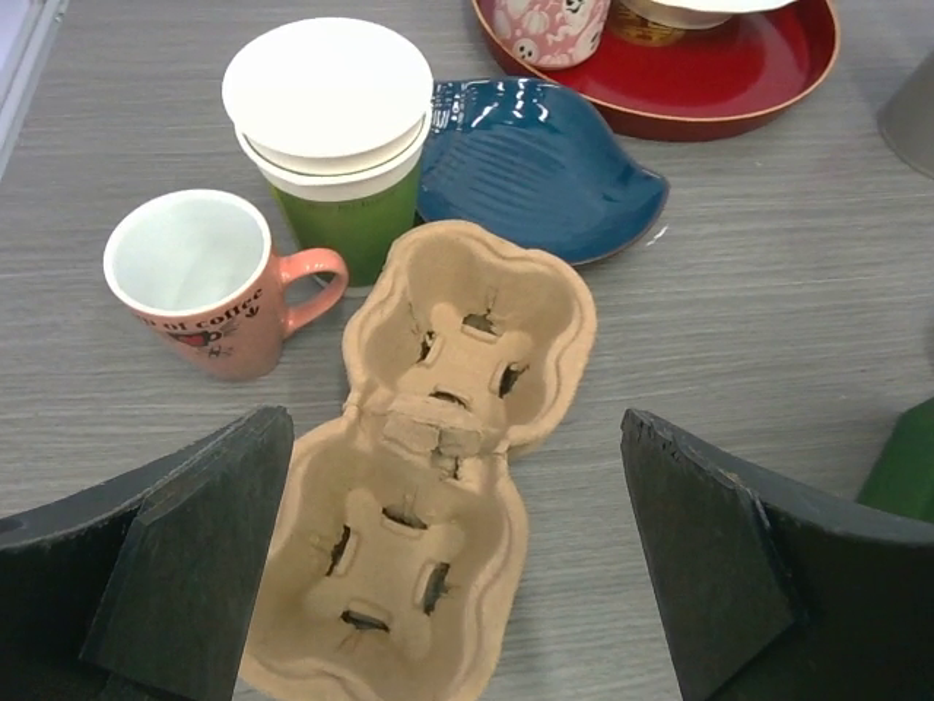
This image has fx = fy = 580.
Operator: Which of these is nearer to the robot's fingertips: the blue dish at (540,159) or the two-cup cardboard carrier?
Robot: the two-cup cardboard carrier
Operator: Distance of the pink handle from the lens?
Robot: 27.1 cm
Operator: Tell me the sideways distance I'd have to cover to line up with the pink handle.
Robot: 5.8 cm left
